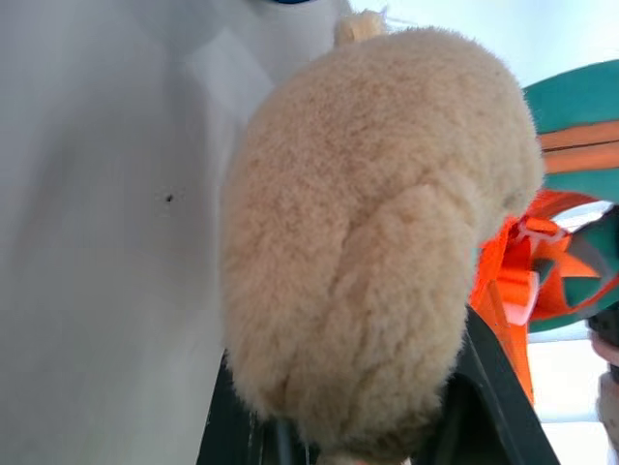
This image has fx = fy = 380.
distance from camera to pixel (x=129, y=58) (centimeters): 12.8
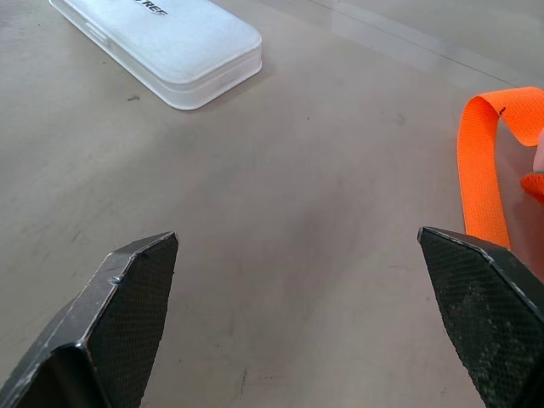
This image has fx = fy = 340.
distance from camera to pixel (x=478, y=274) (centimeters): 7.3
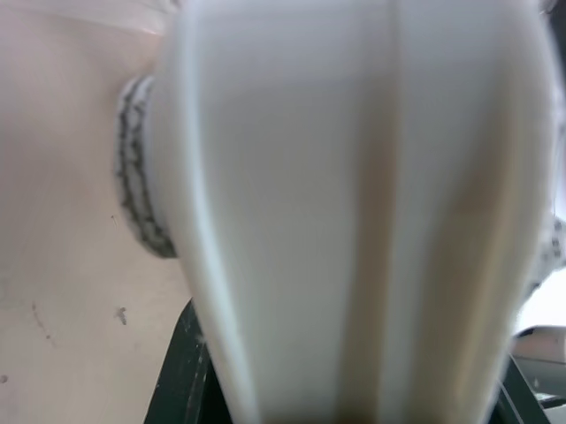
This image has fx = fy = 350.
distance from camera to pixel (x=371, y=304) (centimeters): 6.3
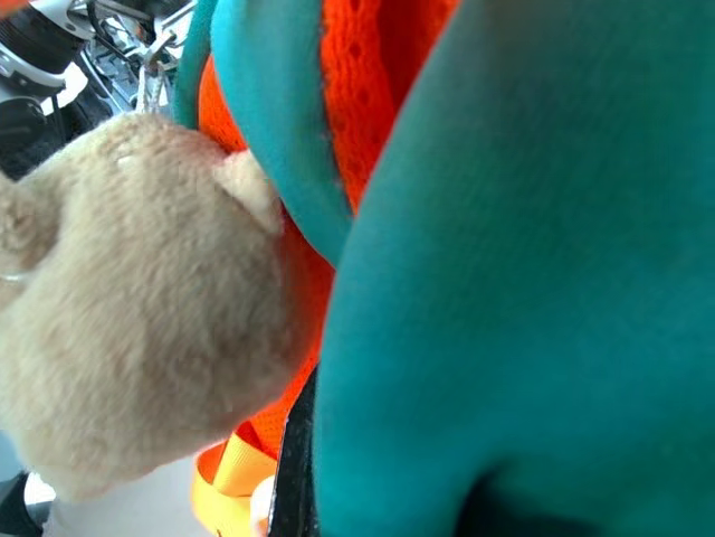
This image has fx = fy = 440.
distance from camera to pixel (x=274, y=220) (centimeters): 7.6
